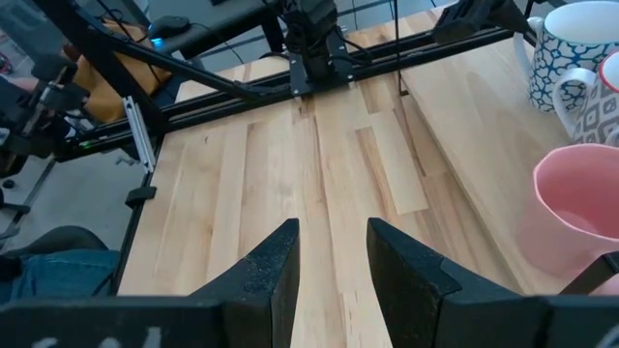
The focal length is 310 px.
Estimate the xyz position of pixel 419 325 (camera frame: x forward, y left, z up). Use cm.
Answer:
(6.8, -2.4, -3.3)

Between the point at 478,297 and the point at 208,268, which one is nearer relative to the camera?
the point at 478,297

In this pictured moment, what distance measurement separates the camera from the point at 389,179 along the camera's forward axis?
46.0 cm

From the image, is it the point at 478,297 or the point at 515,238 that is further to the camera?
the point at 515,238

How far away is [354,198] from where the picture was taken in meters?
0.457

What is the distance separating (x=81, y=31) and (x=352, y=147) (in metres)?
0.476

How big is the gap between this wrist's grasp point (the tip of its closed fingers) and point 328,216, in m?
0.345

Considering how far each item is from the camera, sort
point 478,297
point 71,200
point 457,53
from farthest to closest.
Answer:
1. point 71,200
2. point 457,53
3. point 478,297

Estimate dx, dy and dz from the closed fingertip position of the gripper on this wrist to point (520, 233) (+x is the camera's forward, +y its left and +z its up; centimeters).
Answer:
(19.6, -19.8, -3.8)

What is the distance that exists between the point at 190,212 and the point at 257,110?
0.806 ft

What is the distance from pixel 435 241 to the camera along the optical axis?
389 mm

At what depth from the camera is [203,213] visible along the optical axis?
0.517m

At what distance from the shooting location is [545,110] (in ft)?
1.312

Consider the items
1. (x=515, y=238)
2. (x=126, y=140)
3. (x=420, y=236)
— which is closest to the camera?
(x=515, y=238)

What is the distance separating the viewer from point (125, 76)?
572mm

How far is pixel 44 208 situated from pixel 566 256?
261.6cm

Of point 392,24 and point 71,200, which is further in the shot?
point 71,200

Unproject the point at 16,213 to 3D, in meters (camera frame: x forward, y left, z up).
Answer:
(2.028, 1.897, -0.243)

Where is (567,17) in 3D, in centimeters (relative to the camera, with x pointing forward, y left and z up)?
(34.6, -28.8, 17.6)

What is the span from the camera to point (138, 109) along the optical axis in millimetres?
618

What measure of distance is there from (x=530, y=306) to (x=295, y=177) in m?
0.475

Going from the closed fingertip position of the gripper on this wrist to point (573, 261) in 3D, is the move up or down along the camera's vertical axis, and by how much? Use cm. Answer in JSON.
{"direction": "down", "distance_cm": 5.1}

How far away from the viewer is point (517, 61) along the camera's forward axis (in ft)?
1.536

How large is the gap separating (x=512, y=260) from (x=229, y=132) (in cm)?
50.7

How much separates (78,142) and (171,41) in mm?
337

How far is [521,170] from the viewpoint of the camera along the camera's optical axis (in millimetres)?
363

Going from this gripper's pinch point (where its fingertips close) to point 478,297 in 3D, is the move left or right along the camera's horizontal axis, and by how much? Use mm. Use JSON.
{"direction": "right", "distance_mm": 21}
